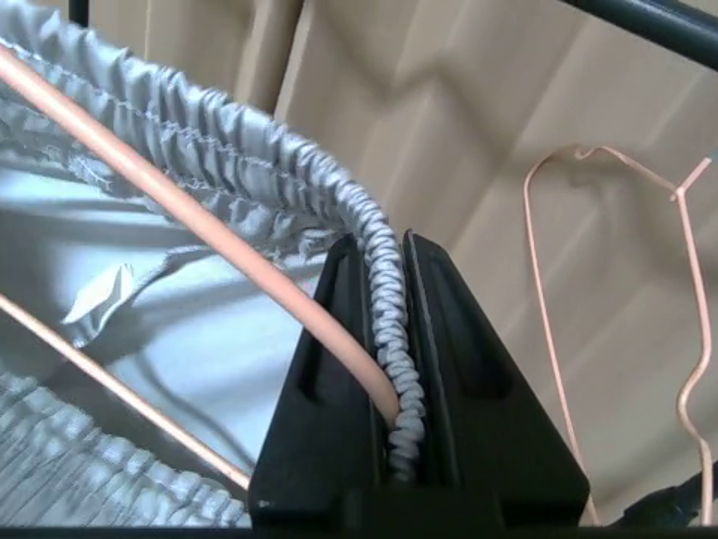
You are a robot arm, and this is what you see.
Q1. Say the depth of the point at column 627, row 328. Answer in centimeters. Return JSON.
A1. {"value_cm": 56.6}

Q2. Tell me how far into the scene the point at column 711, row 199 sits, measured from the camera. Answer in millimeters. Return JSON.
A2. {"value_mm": 479}

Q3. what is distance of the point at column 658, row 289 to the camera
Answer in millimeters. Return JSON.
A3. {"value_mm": 533}

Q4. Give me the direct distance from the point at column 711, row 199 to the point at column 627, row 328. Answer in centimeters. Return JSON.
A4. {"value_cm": 16.7}

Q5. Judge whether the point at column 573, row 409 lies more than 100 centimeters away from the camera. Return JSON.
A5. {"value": false}

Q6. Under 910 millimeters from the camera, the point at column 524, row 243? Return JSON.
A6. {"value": true}

